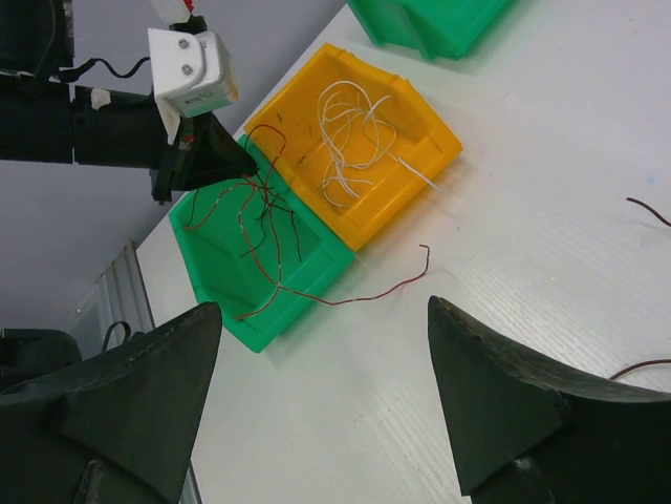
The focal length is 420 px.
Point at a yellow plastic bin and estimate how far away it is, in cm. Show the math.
Location: (427, 146)
Opposite edges: (294, 192), (409, 83)
Apparent span = √((409 - 294)² + (192 - 83)²) = 158 px
True span ≈ 12.0 cm
Distance from the camera = focal length × true span / apparent span = 420 × 12.0 / 158 = 31.9 cm
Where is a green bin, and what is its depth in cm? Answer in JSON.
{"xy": [224, 273], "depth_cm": 40.4}
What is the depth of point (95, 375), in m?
0.082
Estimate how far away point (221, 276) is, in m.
0.394
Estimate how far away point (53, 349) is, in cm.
37.4
